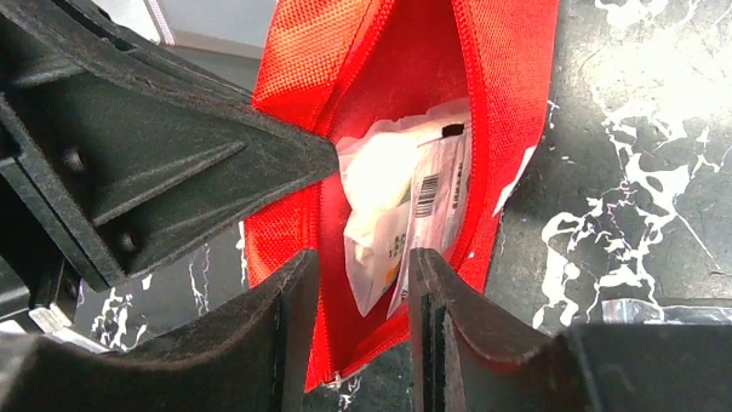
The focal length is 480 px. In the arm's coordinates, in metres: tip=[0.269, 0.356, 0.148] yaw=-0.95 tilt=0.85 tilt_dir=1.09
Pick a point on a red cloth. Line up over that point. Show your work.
Red cloth: at (410, 11)
Spot straight below the gripper: (416, 231)
Offset right in the image ≈ 0.007 m
Offset up in the image ≈ 0.077 m
Image right, in the arm's axes = (cos(yaw), sin(yaw)) = (cos(-0.95), sin(-0.95)) = (0.582, -0.813)
Image up, in the arm's axes = (-sin(yaw), cos(yaw)) = (0.813, 0.582)
Move = offset right × image right + offset up × image up = 0.007 × (0.582, -0.813) + 0.077 × (0.813, 0.582) = (0.067, 0.039) m
Goal = tip + move = (0.269, 0.356) + (0.067, 0.039) = (0.336, 0.395) m
Length of the move = √(0.067² + 0.039²) = 0.078 m
Lined up before the move (within 0.02 m)? 0.078 ≥ 0.02, so no
